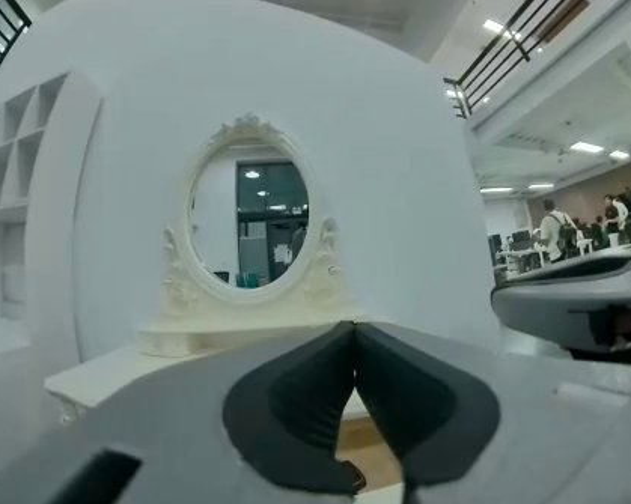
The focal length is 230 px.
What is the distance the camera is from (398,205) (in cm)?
86.6

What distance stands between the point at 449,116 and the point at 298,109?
79.9 cm

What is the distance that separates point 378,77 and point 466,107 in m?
3.200

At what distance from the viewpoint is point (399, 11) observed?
2.690 meters

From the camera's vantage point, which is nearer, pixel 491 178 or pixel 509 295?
pixel 509 295

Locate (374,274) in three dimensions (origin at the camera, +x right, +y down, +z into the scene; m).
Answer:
(0.217, 0.088, 0.835)

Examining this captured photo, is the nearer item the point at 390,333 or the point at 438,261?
the point at 390,333

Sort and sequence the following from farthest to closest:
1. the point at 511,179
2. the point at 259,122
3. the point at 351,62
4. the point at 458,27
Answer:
the point at 511,179, the point at 458,27, the point at 351,62, the point at 259,122

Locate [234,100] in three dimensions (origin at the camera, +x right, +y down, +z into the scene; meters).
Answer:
(-0.381, -0.647, 0.854)

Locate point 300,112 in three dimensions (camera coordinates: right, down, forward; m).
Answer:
(-0.081, -0.595, 0.868)

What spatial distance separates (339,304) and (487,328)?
0.705 meters

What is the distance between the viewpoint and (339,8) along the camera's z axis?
2848 mm

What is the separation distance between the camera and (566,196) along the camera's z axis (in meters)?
4.132

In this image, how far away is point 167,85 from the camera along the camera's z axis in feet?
2.767

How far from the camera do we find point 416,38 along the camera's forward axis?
3021 mm

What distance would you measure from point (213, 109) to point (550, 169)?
6.837 meters

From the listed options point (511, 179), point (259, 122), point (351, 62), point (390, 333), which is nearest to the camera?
point (390, 333)

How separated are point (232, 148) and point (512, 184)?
21.946 feet

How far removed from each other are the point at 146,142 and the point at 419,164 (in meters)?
1.208

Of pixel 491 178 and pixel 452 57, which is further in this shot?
pixel 491 178

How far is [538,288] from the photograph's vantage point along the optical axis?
93mm

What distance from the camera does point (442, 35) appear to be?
8.588 feet

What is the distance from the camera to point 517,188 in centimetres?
451.4
